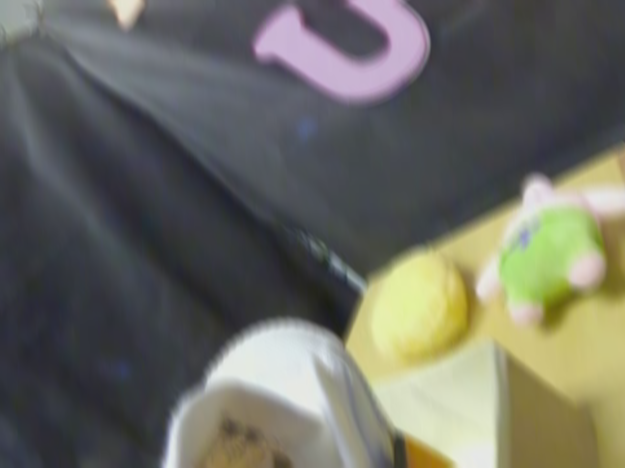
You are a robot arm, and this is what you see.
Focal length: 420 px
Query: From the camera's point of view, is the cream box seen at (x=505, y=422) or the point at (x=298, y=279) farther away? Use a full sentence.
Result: Of the point at (x=298, y=279) and the cream box seen at (x=505, y=422), the one sitting further away is the point at (x=298, y=279).
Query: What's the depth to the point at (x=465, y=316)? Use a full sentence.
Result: The point at (x=465, y=316) lies at roughly 55.2 centimeters from the camera.
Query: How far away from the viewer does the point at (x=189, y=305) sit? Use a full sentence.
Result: From where the picture was taken, the point at (x=189, y=305) is about 84.2 centimeters away.
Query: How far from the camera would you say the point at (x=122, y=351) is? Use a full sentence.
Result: The distance between the lens and the point at (x=122, y=351) is 72.3 centimeters.
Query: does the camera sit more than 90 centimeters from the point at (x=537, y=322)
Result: no
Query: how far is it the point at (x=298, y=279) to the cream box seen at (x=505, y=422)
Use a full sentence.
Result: The vector from the point at (x=298, y=279) to the cream box seen at (x=505, y=422) has a length of 82.2 centimeters.
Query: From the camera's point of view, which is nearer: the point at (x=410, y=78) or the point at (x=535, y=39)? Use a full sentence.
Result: Between the point at (x=410, y=78) and the point at (x=535, y=39), the one closer to the camera is the point at (x=535, y=39).
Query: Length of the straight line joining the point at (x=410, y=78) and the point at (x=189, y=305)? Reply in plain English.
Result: Straight-line distance, the point at (x=410, y=78) to the point at (x=189, y=305): 66.8 centimeters.
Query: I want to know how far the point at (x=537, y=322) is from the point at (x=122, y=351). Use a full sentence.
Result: The direct distance between the point at (x=537, y=322) and the point at (x=122, y=351) works out to 70.5 centimeters.
